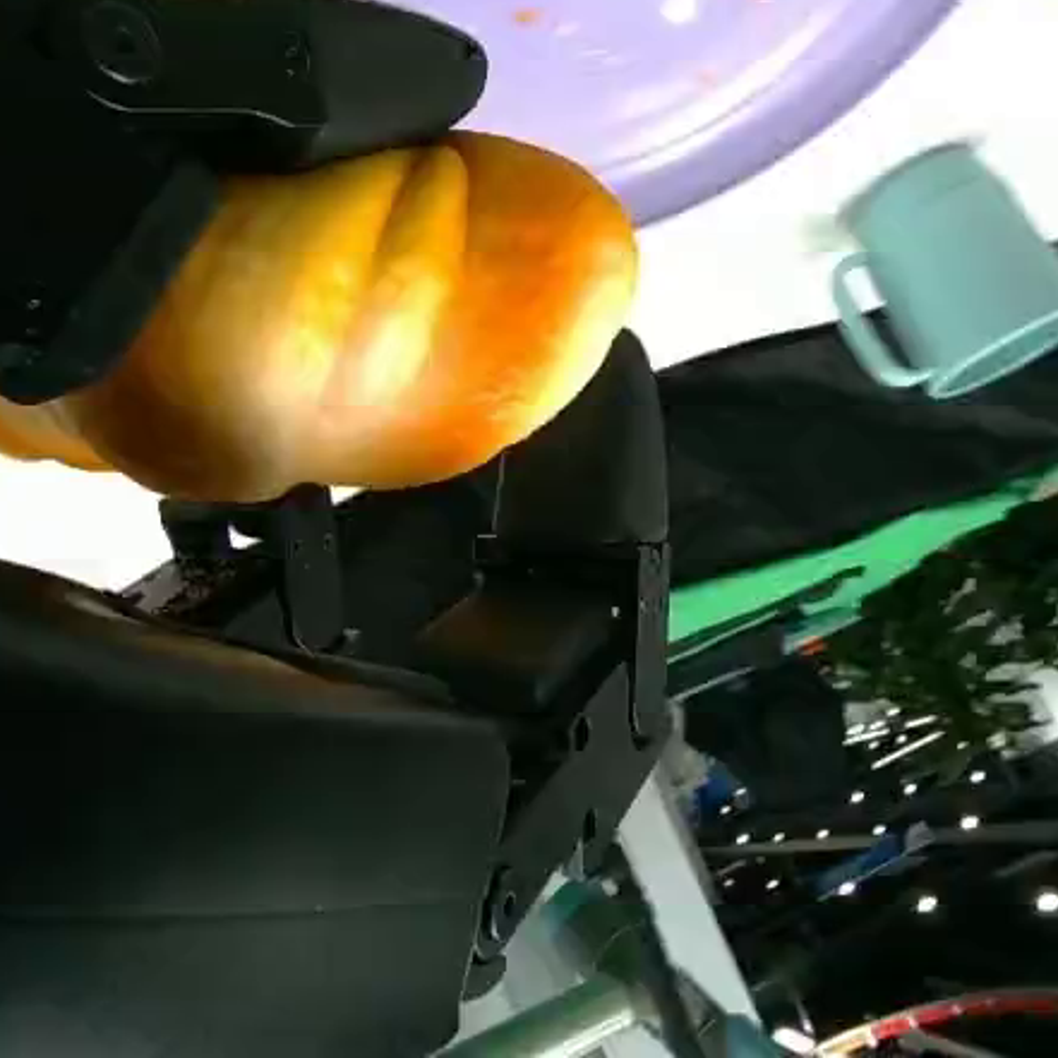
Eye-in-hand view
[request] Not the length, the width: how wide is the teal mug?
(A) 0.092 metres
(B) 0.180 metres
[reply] (A) 0.092 metres
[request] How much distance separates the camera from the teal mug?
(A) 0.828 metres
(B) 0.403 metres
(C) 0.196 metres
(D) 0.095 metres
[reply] (B) 0.403 metres
